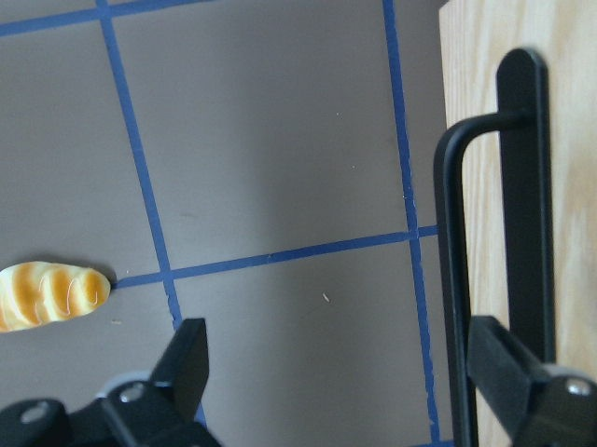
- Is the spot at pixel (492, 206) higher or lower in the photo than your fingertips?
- higher
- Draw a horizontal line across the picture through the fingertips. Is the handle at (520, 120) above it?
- yes
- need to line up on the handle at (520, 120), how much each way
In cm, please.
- 8.4 centimetres right, 7.5 centimetres up
